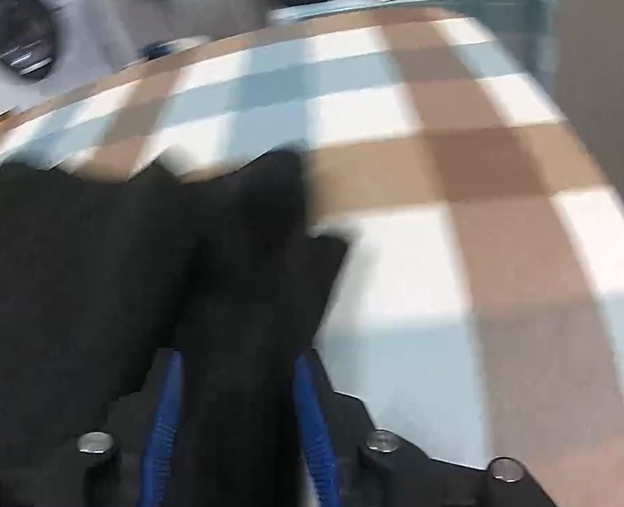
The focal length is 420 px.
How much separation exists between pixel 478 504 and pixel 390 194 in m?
0.185

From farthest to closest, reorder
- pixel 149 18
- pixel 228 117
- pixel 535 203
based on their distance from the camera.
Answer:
pixel 149 18, pixel 228 117, pixel 535 203

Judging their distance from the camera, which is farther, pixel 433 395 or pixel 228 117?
pixel 228 117

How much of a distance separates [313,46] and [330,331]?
320mm

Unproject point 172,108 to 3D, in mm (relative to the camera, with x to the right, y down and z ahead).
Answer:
(-127, -138, 364)

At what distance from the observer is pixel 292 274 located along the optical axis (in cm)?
20.6

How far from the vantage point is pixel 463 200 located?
0.724ft

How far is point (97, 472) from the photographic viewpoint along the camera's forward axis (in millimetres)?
65

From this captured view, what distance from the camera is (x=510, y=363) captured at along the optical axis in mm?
158

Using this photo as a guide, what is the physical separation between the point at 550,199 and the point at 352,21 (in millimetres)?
322

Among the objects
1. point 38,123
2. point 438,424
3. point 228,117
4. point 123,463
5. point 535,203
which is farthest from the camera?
point 38,123

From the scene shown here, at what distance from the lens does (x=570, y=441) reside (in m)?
0.131

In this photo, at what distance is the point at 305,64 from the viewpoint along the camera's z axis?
1.199ft

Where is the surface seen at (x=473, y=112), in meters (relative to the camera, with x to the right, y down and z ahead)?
(0.117, -0.098, 0.271)

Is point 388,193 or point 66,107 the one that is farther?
point 66,107

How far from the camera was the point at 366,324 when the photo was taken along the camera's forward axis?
18.5cm

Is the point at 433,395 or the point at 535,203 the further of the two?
the point at 535,203

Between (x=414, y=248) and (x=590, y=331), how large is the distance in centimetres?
9.8

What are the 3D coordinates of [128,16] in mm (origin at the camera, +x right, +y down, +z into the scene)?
(-667, -936, 1329)

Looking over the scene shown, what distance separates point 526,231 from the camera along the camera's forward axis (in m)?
0.199

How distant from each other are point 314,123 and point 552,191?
0.171 metres

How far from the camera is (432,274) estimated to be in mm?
195

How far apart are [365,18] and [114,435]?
1.552 feet
